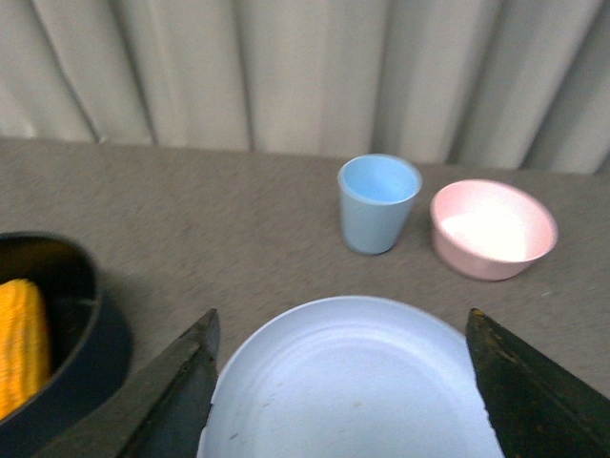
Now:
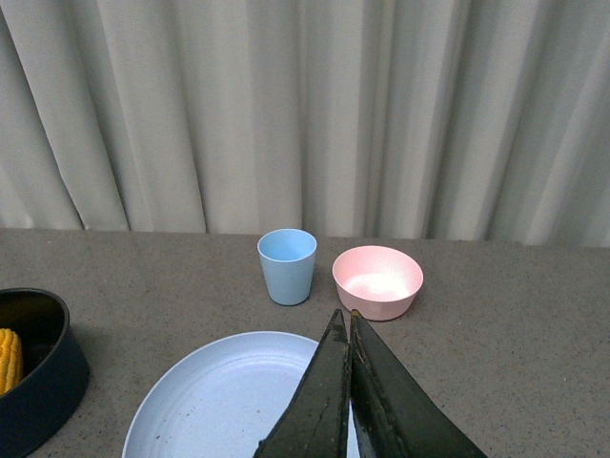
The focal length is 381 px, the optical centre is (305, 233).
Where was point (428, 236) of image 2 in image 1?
[525, 163]
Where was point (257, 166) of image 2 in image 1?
[326, 65]
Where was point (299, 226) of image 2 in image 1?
[367, 147]
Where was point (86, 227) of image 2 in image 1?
[101, 140]
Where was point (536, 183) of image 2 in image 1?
out of view
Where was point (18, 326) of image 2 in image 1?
[36, 274]
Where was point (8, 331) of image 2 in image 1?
[23, 284]
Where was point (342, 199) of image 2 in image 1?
[429, 115]
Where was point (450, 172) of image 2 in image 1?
[578, 82]
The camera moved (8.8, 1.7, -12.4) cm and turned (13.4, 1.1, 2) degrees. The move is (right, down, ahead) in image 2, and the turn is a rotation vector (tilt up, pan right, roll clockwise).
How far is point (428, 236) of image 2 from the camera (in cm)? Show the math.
Same point in image 1: (525, 163)
Lens distortion: small
Corrected for the turn = (525, 163) rotated by (-13.4, -1.1, -2) degrees = (511, 246)
Parallax in x = 511 − 428 = 83 px
Pixels from centre = 511 − 305 = 206 px
Depth = (focal length × move right − pixels from centre × move ahead) / parallax = (381 × 8.8 − 206 × (-12.4)) / 83 = (3352.8 − (-2554.4)) / 83 = 5907.2 / 83 = 71.2 cm
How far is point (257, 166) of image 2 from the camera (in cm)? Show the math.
Same point in image 1: (326, 65)
Lens distortion: small
Corrected for the turn = (326, 65) rotated by (-13.4, -1.1, -2) degrees = (313, 163)
Parallax in x = 313 − 257 = 56 px
Pixels from centre = 313 − 305 = 8 px
Depth = (focal length × move right − pixels from centre × move ahead) / parallax = (381 × 8.8 − 8 × (-12.4)) / 56 = (3352.8 − (-99.2)) / 56 = 3452 / 56 = 61.6 cm
